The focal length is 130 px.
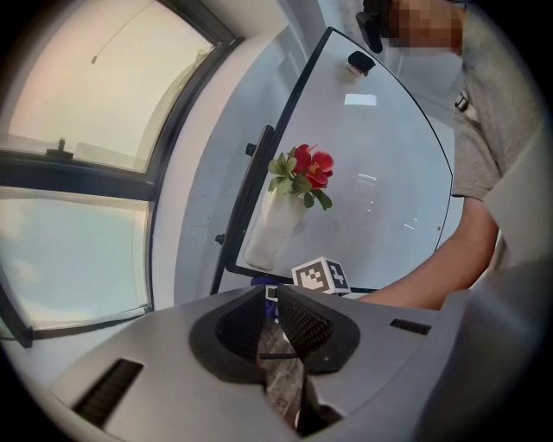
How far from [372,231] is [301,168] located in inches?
13.28

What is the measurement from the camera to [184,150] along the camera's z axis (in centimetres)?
29.8

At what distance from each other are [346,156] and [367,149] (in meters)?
0.080

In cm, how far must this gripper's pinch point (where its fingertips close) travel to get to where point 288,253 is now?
20.2

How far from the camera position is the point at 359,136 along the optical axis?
269 millimetres

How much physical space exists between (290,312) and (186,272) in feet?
1.566

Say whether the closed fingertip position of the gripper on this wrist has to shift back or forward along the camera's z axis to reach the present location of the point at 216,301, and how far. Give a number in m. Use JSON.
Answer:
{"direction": "back", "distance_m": 0.039}

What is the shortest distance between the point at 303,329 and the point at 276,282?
0.268 m

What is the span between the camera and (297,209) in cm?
20.6

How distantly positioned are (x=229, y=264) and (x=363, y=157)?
0.427 metres

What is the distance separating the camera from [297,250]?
312mm

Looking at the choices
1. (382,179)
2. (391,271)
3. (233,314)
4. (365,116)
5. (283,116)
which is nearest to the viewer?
(233,314)

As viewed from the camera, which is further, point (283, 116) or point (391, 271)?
point (391, 271)

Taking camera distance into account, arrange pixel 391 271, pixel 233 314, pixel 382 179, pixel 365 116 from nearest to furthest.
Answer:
1. pixel 233 314
2. pixel 365 116
3. pixel 382 179
4. pixel 391 271

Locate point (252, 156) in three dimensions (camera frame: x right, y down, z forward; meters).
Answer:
(-0.042, -0.121, 0.227)

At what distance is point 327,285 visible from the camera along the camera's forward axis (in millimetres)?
186

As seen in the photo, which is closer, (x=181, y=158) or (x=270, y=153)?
(x=270, y=153)

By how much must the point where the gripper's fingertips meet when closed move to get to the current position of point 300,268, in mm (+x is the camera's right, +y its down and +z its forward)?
(38, 35, 120)

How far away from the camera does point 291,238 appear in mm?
301

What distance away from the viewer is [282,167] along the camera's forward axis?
16.4cm

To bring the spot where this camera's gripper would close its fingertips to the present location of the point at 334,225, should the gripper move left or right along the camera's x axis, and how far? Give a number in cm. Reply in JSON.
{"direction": "right", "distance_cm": 14.3}

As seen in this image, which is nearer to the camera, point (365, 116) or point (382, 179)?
point (365, 116)

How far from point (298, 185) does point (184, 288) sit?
0.567 metres

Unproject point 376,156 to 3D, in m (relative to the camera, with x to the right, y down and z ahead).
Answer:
(0.283, -0.182, 0.290)

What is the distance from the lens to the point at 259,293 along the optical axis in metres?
0.094

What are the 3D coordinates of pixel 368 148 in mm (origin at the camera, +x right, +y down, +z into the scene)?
(251, -198, 280)

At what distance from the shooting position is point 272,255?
0.224m
